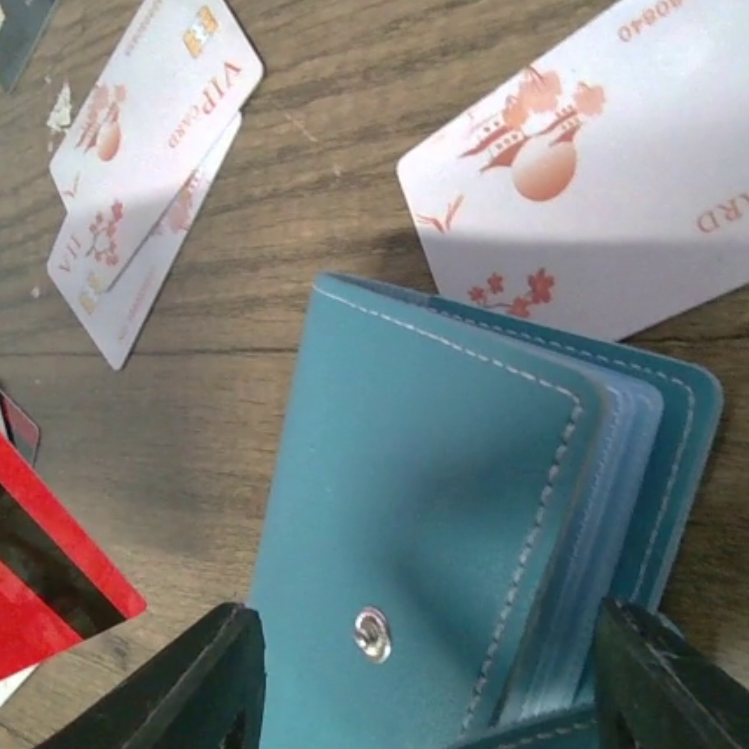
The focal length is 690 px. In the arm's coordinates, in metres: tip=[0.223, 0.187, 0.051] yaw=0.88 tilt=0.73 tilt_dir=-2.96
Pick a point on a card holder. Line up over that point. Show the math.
Card holder: at (487, 473)
Going straight down, the gripper lands at: (445, 636)
Error right in the image ≈ 0.006 m
Error up in the image ≈ 0.024 m
Image right, in the arm's axes = (cos(yaw), sin(yaw)) = (cos(0.88), sin(0.88)) = (0.637, 0.771)
Image up, in the arm's axes = (-sin(yaw), cos(yaw)) = (-0.771, 0.637)
Move = error right × image right + error up × image up = 0.006 × (0.637, 0.771) + 0.024 × (-0.771, 0.637) = (-0.015, 0.020) m
Target = tip + move = (0.223, 0.187) + (-0.015, 0.020) = (0.208, 0.207) m
Distance to move = √((-0.015)² + 0.020²) = 0.025 m
Lined up to begin with (within 0.02 m)? 0.025 ≥ 0.02, so no
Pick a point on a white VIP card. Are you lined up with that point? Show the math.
White VIP card: at (725, 128)
Going straight down, the gripper lands at: (445, 636)
Error right in the image ≈ 0.032 m
Error up in the image ≈ 0.078 m
Image right, in the arm's axes = (cos(yaw), sin(yaw)) = (cos(0.88), sin(0.88)) = (0.637, 0.771)
Image up, in the arm's axes = (-sin(yaw), cos(yaw)) = (-0.771, 0.637)
Move = error right × image right + error up × image up = 0.032 × (0.637, 0.771) + 0.078 × (-0.771, 0.637) = (-0.040, 0.074) m
Target = tip + move = (0.223, 0.187) + (-0.040, 0.074) = (0.183, 0.261) m
Distance to move = √((-0.040)² + 0.074²) = 0.084 m
Lined up (within 0.02 m)? 0.084 ≥ 0.02, so no
